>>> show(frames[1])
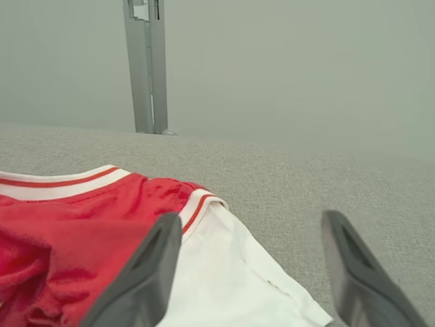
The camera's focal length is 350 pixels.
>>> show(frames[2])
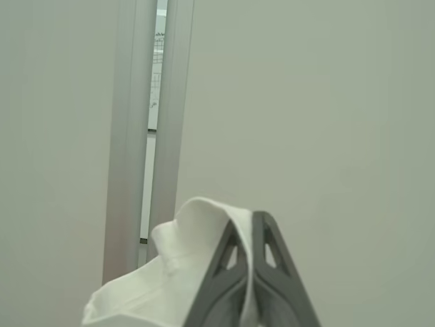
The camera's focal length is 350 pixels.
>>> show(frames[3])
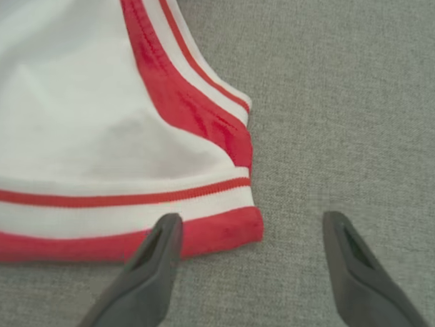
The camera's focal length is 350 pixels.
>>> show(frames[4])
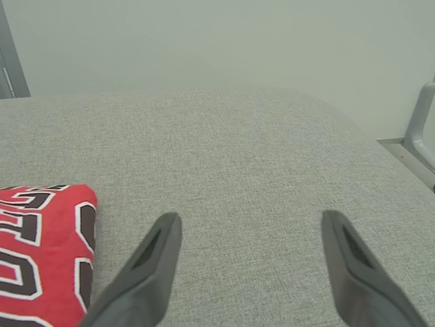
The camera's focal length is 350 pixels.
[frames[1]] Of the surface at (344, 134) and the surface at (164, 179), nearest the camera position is the surface at (164, 179).
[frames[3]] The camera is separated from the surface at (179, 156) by 14.1 cm.
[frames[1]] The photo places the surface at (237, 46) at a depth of 72.1 cm.
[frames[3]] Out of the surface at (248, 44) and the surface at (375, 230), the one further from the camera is the surface at (248, 44).
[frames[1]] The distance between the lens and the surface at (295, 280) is 25.2 cm.
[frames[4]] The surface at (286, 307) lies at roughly 20.4 cm from the camera.
